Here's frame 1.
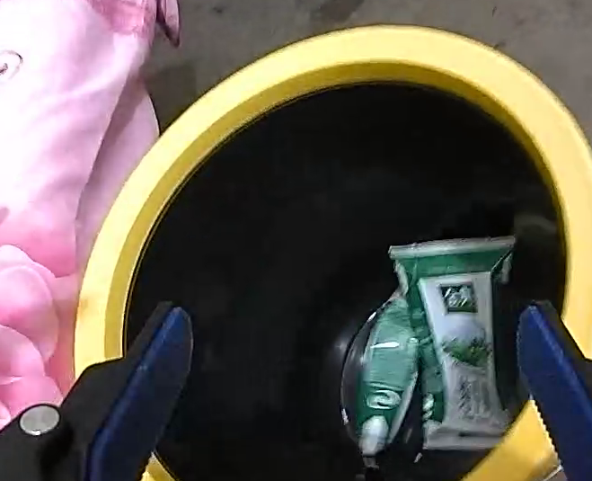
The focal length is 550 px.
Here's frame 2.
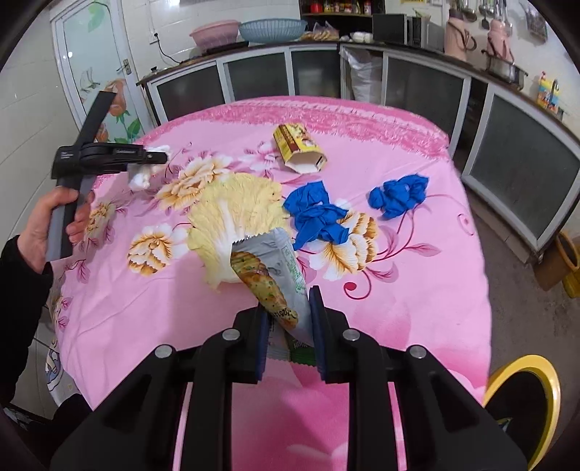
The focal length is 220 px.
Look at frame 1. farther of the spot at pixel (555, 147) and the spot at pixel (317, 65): The spot at pixel (317, 65).
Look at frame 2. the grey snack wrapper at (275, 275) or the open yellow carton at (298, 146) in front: The grey snack wrapper.
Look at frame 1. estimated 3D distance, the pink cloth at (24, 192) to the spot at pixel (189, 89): 35.8 inches.
